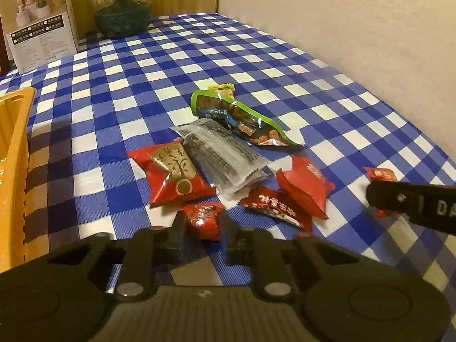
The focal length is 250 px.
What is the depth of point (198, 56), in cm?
39.5
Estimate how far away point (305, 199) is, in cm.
16.1
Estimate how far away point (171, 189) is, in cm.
17.7
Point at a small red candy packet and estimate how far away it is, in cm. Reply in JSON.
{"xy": [174, 179], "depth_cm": 17.8}
